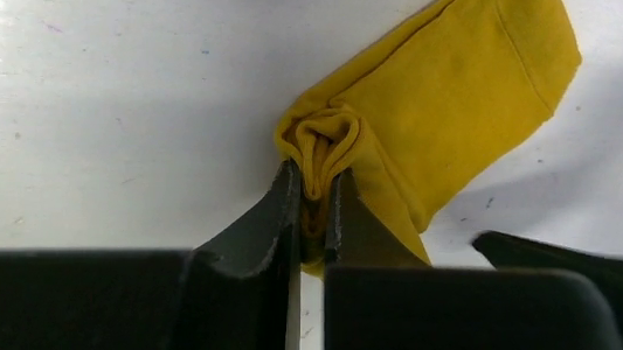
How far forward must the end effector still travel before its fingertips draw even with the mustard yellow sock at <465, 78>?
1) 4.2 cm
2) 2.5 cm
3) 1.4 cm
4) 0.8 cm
1)

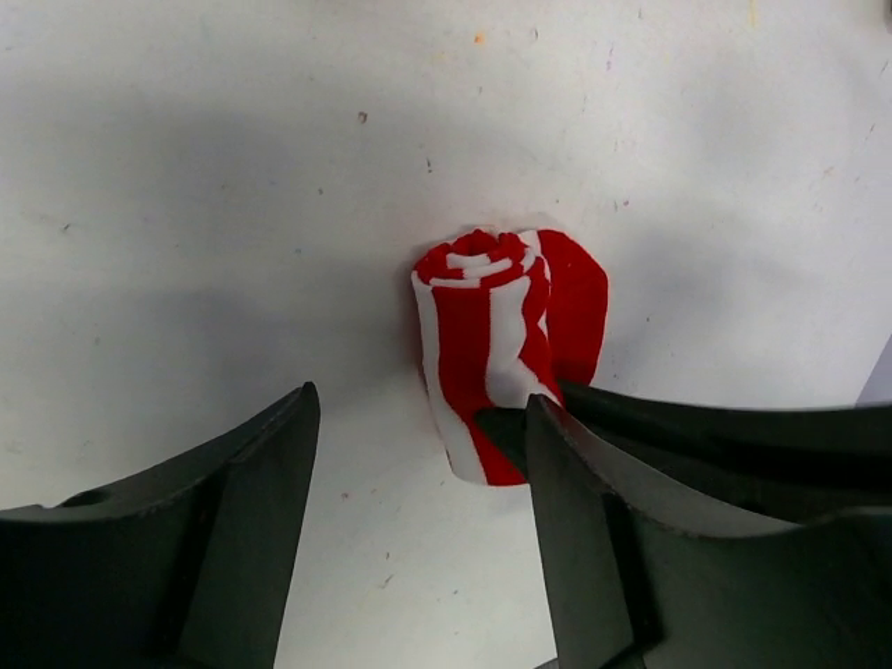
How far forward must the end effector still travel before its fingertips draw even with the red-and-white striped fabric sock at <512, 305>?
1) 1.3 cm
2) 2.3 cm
2)

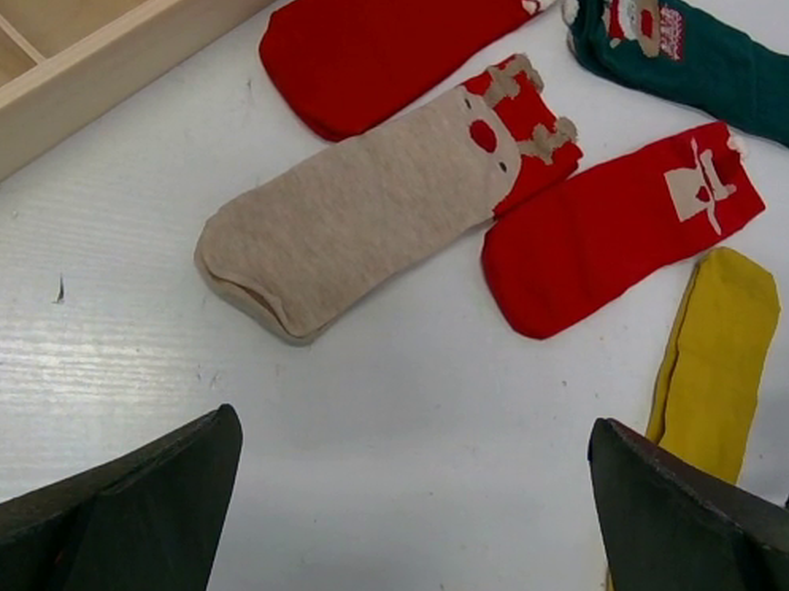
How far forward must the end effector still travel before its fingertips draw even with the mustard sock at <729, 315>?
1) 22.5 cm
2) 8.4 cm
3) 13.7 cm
1)

